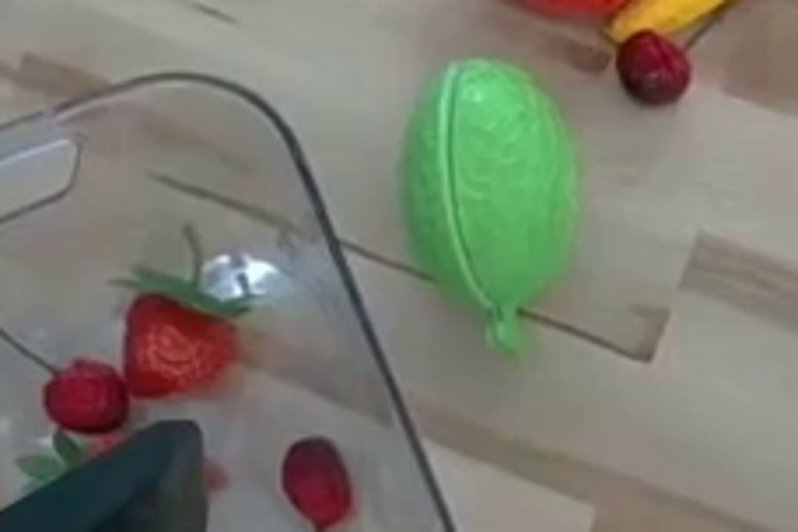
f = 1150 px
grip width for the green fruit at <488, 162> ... 4.7 centimeters.
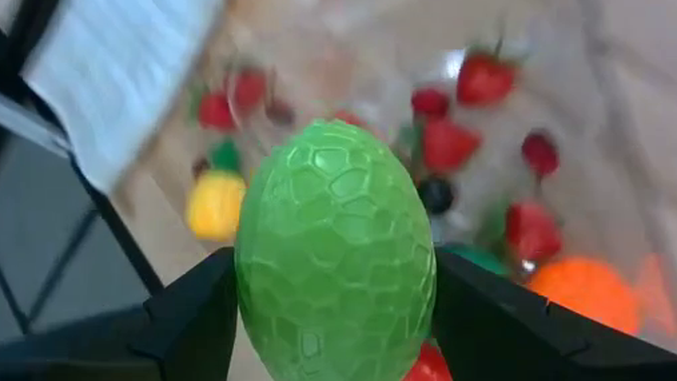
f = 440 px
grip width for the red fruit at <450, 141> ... 3.0 centimeters.
